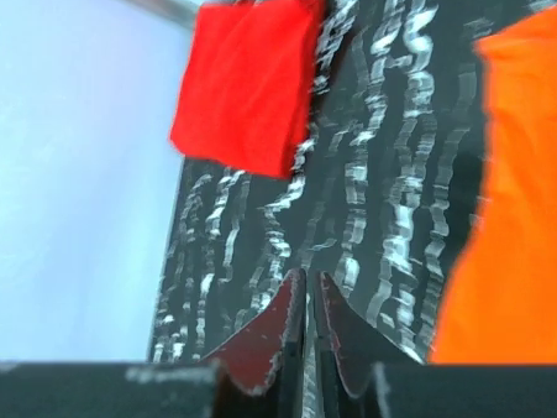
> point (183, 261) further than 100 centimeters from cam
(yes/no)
no
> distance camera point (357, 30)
Roughly 53.5 centimeters.
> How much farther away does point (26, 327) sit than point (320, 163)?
I'd say 13.1 centimeters.
